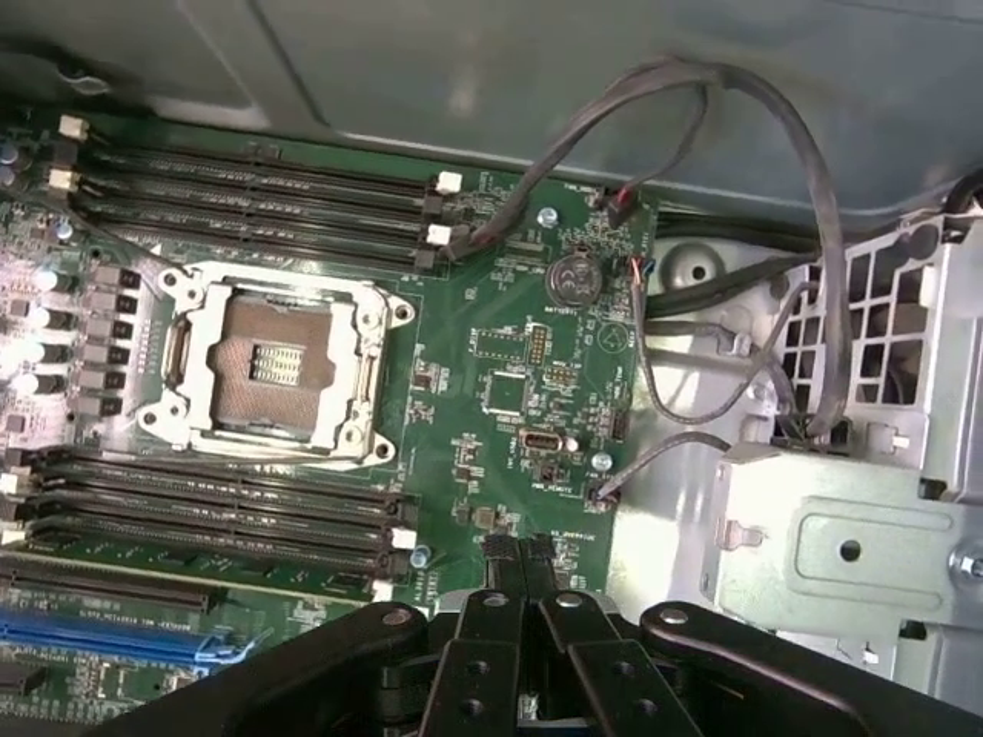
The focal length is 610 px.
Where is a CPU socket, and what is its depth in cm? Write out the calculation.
Pixel: (274, 352)
Edges: (166, 350), (377, 379)
Span in pixels = sqrt((377 - 166)^2 + (379 - 350)^2) = 213 px
True span ≈ 8.4 cm
Depth = focal length * true span / span in pixels = 610 * 8.4 / 213 = 24.1 cm
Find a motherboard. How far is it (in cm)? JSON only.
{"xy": [278, 413], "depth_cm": 24.0}
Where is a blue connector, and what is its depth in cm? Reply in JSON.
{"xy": [200, 653], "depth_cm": 22.6}
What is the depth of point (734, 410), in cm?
25.7
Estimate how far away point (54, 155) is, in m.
0.227
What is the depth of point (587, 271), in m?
0.241
